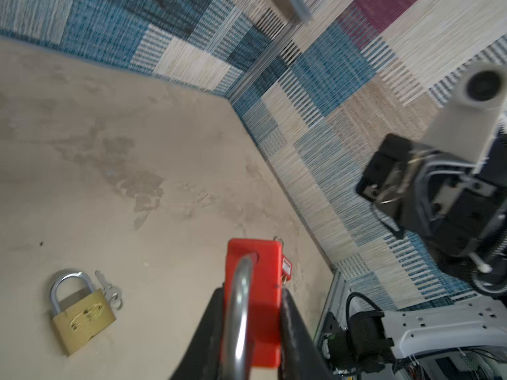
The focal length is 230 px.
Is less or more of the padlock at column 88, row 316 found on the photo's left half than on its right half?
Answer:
More
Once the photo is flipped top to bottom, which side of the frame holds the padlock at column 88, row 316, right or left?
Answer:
Left
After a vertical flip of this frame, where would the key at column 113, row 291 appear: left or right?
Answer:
Left
